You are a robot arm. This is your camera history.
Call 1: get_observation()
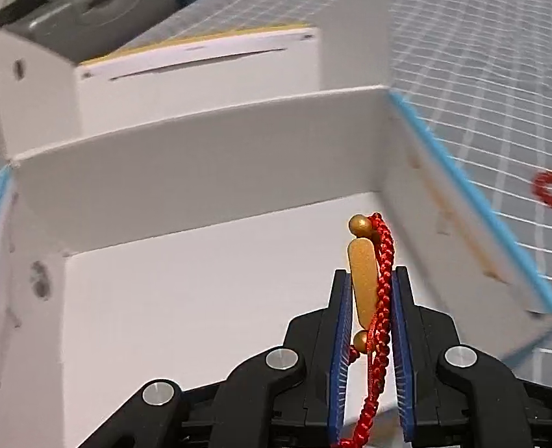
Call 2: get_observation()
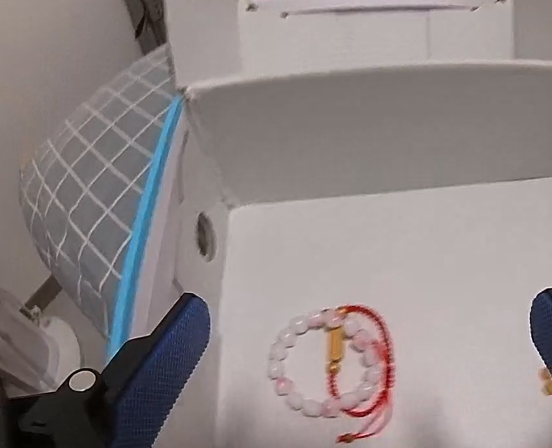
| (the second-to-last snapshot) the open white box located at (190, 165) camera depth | 0.32m |
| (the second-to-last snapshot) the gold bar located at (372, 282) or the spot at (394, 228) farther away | The spot at (394, 228) |
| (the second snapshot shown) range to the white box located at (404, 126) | 0.26m |
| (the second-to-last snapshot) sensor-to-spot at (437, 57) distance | 0.63m |
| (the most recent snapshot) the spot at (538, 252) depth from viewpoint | 0.26m |
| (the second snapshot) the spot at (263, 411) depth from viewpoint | 0.24m |
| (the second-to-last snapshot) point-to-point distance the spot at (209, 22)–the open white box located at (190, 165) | 0.60m |
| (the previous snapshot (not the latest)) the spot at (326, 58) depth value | 0.49m |
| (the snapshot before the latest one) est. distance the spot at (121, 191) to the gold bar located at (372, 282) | 0.27m |
